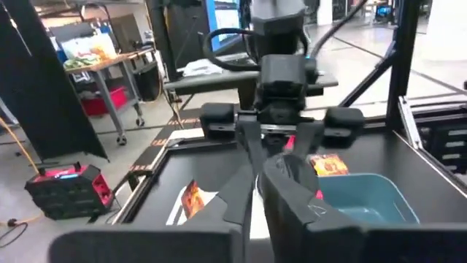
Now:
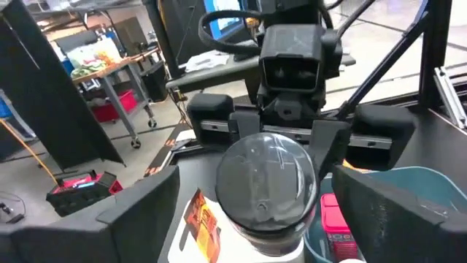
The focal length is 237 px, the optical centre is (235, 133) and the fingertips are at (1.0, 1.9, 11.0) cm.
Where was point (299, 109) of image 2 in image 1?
[288, 114]
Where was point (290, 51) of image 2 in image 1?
[283, 78]
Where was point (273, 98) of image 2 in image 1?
[267, 105]
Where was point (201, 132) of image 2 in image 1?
[209, 131]
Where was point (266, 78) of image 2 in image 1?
[263, 92]
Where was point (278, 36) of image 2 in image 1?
[274, 65]
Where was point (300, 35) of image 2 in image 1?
[290, 65]
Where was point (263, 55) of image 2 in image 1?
[263, 79]
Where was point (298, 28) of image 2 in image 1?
[289, 60]
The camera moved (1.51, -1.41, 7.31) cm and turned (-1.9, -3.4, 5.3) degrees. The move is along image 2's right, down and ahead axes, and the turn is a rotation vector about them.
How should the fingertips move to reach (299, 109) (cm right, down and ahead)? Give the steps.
In image 1: (288, 114)
Lens distortion: small
With the camera's turn undone = (288, 114) rotated by (1.9, 3.4, -5.3) degrees = (301, 100)
Parallax in y = 100 - 109 = -9 px, too small to triangulate
Depth by eye ≈ 20.3 cm
Right of the camera = (x - centre x) · depth / focal length = (299 - 235) · 20.3 / 237 = 5.5 cm
Down from the camera = (y - centre y) · depth / focal length = (109 - 133) · 20.3 / 237 = -2.1 cm
Offset = (right, down, depth) - fingertips = (5.5, -2.1, 20.3) - (1.0, 1.9, 11.0) = (4.5, -4.0, 9.3) cm
Is that point where the fingertips would close? no
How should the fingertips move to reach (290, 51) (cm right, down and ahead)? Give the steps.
In image 1: (283, 78)
Lens distortion: small, but the shift is too small to rely on once the turn is undone
Depth by eye ≈ 17.3 cm
Right of the camera = (x - centre x) · depth / focal length = (290 - 235) · 17.3 / 237 = 4.0 cm
Down from the camera = (y - centre y) · depth / focal length = (51 - 133) · 17.3 / 237 = -6.0 cm
Offset = (right, down, depth) - fingertips = (4.0, -6.0, 17.3) - (1.0, 1.9, 11.0) = (3.0, -7.9, 6.3) cm
Is that point where the fingertips would close? no
